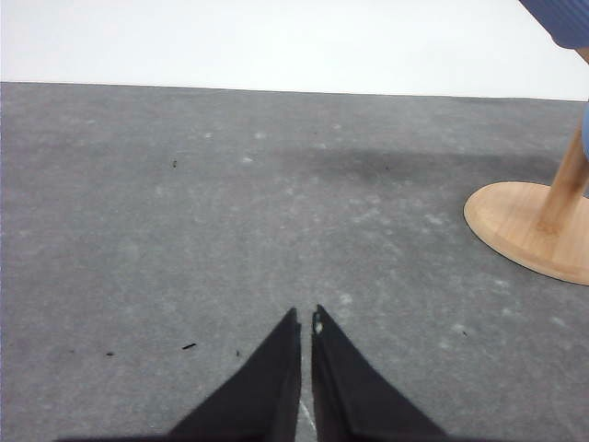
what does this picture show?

a gripper's dark fingers over a worn grey surface, with part of a wooden stand and something blue at the right edge.

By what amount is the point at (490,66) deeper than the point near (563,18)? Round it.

Roughly 46 cm farther from the camera.

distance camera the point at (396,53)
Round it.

About 70 cm from the camera.

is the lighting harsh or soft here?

soft and fairly even

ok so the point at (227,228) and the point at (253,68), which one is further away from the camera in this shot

The point at (253,68).

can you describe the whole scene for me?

a mostly empty dark grey surface with small specks and scuffs stretches back to a plain white background. on the right there's a round wooden base with a wooden post, and something blue above it that's partly out of frame. two dark pointed gripper fingers reach in from the bottom.

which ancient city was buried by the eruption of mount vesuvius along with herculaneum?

it was pompeii, buried in 79 ad.

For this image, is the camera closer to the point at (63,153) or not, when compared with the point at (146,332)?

No

